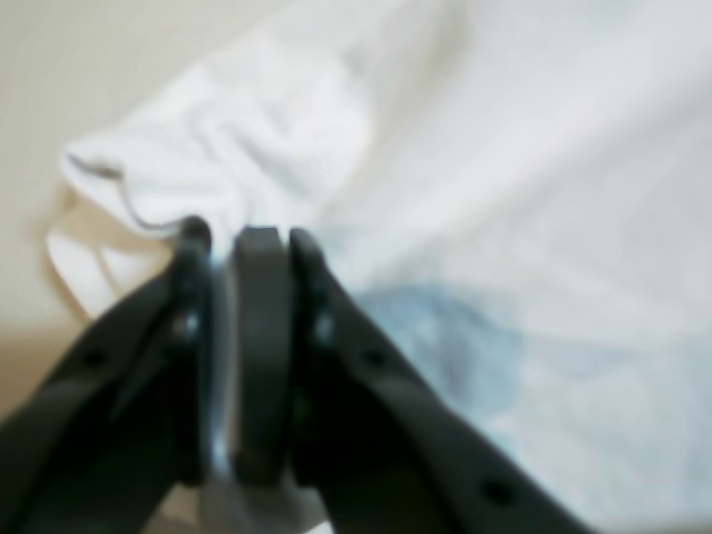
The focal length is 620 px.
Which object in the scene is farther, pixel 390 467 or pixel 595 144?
pixel 595 144

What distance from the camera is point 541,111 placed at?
12.2cm

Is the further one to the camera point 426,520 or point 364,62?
point 364,62

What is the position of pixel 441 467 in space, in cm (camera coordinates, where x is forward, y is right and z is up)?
(6.8, 0.9, -2.1)

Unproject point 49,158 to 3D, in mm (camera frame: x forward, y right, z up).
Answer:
(146, -77, 28)

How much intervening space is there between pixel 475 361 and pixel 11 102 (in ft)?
0.42

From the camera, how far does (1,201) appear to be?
0.505 ft

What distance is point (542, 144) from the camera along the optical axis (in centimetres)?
12.5

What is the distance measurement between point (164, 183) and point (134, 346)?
2.00 inches

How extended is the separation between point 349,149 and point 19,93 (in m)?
0.09

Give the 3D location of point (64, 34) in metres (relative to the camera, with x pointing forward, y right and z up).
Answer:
(0.137, -0.068, 0.055)

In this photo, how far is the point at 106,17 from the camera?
0.437 feet

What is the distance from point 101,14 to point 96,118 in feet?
0.08

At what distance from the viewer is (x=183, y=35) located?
0.13m

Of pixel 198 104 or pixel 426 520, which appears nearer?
pixel 426 520

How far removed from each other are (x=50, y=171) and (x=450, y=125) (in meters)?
0.10

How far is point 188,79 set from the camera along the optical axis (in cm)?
13.0

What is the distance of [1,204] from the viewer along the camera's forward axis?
154mm

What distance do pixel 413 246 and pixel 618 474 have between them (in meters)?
0.06

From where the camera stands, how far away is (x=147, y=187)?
0.12 m

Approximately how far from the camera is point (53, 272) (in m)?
0.15
